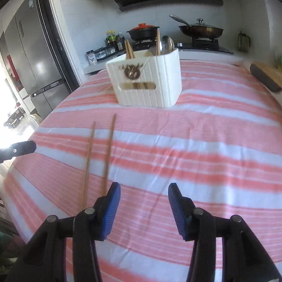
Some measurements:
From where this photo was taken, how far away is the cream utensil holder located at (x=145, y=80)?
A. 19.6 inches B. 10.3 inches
B
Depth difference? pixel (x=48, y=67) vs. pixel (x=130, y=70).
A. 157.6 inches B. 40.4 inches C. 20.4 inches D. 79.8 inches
C
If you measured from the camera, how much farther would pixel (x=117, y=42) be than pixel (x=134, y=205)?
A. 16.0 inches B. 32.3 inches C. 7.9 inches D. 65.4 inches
B
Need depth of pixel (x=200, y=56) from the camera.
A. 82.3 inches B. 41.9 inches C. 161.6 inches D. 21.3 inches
D
